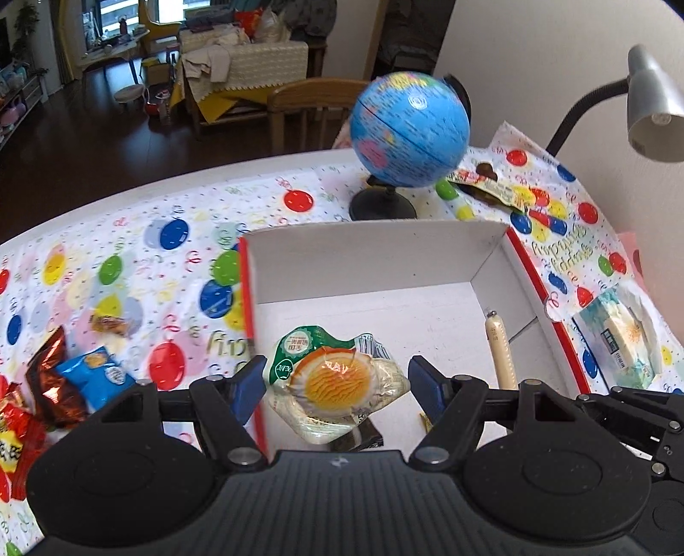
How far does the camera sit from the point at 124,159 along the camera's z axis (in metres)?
1.528

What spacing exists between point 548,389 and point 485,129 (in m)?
0.960

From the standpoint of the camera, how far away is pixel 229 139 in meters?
1.689

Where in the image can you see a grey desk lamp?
[650, 99]

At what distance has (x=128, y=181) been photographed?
4.667 ft

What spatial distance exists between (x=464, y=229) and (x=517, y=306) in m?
0.100

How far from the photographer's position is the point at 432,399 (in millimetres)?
111

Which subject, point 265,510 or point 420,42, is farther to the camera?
point 420,42

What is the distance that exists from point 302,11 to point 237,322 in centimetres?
178.8

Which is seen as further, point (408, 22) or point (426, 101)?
point (408, 22)

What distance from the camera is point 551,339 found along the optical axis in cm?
25.2

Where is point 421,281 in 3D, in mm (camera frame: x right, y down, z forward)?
(97, -5, 364)

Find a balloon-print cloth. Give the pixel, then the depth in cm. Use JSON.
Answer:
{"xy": [150, 257], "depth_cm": 34.2}

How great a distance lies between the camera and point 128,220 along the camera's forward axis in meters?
0.367

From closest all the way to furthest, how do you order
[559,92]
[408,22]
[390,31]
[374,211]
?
[374,211] → [559,92] → [390,31] → [408,22]

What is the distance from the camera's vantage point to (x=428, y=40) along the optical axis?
2561 mm

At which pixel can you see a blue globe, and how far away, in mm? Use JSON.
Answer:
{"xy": [408, 128], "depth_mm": 271}

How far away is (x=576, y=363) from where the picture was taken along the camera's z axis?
223mm

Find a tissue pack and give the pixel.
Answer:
(620, 342)

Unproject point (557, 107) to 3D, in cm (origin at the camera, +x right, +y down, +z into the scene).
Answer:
(54.2, -44.1, 56.2)

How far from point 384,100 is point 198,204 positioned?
277 millimetres
